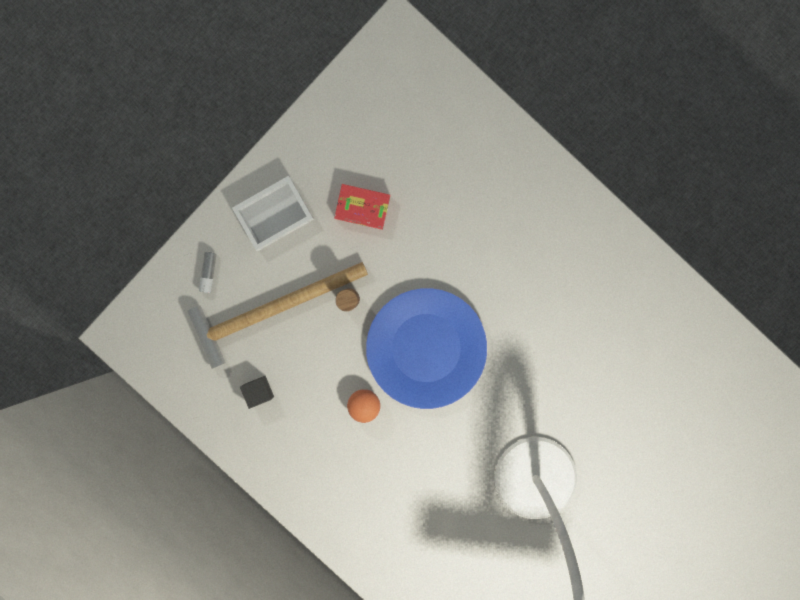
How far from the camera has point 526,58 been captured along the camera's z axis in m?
2.194

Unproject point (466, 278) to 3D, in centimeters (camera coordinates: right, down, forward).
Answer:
(11.7, -3.8, 149.5)

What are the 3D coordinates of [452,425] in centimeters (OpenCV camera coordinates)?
(9.3, 22.3, 150.4)

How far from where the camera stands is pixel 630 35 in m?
2.191

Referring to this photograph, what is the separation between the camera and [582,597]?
42.74 inches

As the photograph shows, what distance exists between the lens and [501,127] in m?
1.486

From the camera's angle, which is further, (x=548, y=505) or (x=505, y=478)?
(x=505, y=478)

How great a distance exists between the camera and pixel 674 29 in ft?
7.183

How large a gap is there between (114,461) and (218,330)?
0.404 meters

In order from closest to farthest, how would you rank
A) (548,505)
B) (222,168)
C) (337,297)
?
(548,505)
(337,297)
(222,168)

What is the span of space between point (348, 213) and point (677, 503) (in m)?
0.776

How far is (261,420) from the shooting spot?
1.505 meters

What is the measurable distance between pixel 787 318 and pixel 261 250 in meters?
1.453

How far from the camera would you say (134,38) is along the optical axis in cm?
219.7

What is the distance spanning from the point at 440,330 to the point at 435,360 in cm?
5.4

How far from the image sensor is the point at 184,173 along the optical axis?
86.92 inches

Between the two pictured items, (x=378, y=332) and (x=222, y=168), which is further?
(x=222, y=168)
